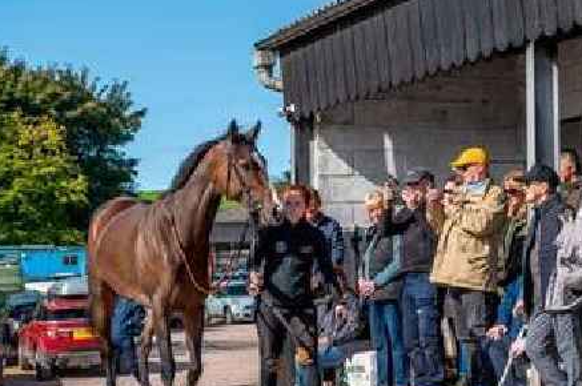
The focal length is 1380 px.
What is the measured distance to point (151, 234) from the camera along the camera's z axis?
13.3m

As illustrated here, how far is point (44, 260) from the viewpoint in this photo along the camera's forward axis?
48.2m

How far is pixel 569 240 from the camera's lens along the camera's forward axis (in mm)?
11039

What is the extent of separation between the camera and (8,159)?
6077 cm

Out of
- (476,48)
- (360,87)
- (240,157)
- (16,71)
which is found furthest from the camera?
(16,71)

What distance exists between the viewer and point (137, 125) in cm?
7364

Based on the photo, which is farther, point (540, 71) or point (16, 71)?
point (16, 71)

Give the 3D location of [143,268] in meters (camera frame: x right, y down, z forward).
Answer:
(-1.43, 0.73, 13.38)

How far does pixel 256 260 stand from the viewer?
1273 centimetres

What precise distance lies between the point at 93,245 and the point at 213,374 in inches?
322

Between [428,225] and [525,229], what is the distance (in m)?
1.38

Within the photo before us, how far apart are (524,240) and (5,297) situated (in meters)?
22.8

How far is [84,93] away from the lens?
7008 cm

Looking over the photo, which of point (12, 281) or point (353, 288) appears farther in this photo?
point (12, 281)

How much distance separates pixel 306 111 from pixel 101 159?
170 feet

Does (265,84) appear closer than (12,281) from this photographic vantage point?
Yes

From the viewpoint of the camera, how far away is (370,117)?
780 inches

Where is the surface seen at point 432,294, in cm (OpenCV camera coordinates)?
(137, 99, 1335)

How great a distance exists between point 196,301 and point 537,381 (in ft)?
10.9

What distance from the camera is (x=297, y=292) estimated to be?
41.7 ft

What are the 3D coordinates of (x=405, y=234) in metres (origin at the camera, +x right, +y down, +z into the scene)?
(1.13, 0.41, 13.54)

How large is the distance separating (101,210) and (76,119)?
5425cm

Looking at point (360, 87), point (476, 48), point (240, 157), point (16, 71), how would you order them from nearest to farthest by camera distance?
1. point (240, 157)
2. point (476, 48)
3. point (360, 87)
4. point (16, 71)
